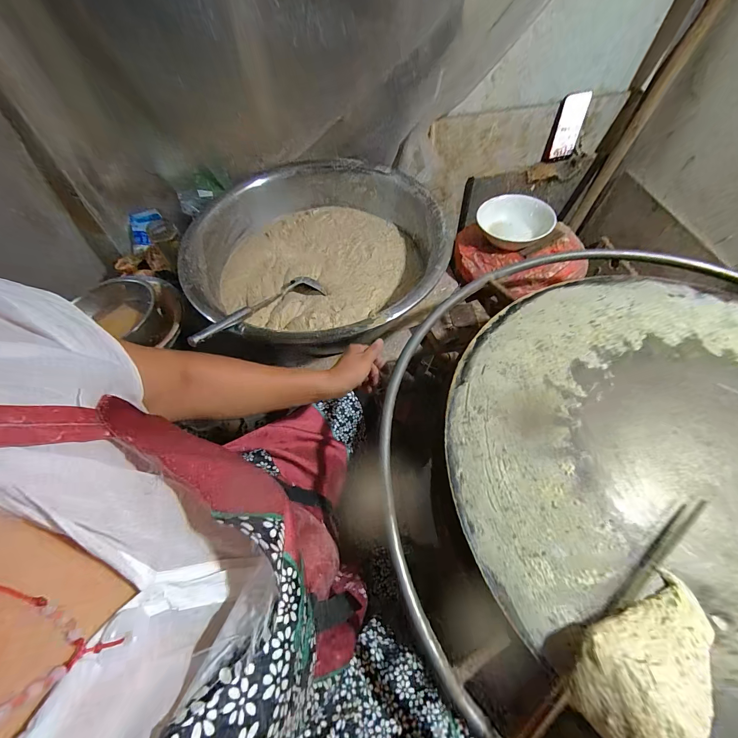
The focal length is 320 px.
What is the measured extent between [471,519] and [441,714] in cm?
25.0

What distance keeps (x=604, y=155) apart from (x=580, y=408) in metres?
0.976

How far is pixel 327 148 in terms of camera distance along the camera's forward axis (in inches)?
36.74

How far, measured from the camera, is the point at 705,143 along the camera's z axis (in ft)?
2.641

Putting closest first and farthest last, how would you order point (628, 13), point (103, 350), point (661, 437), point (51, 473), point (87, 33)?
point (51, 473) < point (103, 350) < point (661, 437) < point (87, 33) < point (628, 13)

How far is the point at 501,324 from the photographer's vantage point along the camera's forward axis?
542 mm

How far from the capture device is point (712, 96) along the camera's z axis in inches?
30.52

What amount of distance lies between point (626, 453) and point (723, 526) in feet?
0.374

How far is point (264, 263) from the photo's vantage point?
2.836 feet

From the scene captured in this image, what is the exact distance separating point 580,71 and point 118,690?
1318 mm

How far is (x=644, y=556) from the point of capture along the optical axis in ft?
1.192

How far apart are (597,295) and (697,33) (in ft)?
2.500

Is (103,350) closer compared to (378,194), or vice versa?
(103,350)

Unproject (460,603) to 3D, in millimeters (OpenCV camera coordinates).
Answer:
(210, 541, 745)

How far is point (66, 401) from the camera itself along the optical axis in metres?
0.185

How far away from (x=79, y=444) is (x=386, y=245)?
0.810 m

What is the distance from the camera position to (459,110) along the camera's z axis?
856 mm

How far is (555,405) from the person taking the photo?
46.0 centimetres

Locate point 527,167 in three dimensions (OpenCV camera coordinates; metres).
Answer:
(0.483, -0.614, 0.983)

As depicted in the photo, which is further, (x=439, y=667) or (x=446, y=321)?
(x=446, y=321)

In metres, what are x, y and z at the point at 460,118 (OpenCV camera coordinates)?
(0.247, -0.675, 0.871)

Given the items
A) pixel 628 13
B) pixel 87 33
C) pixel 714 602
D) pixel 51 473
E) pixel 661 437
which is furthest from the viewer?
pixel 628 13

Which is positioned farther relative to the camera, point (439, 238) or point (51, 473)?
point (439, 238)
